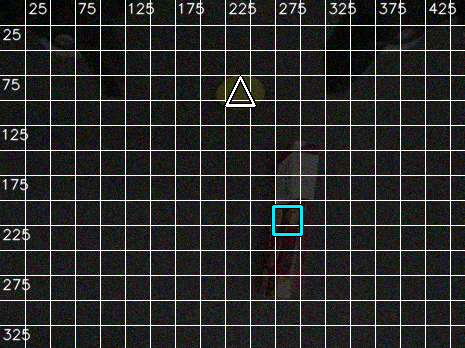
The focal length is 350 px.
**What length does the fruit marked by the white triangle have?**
3.3 inches

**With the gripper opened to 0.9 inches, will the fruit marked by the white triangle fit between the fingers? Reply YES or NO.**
NO

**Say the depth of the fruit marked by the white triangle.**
22.1 inches

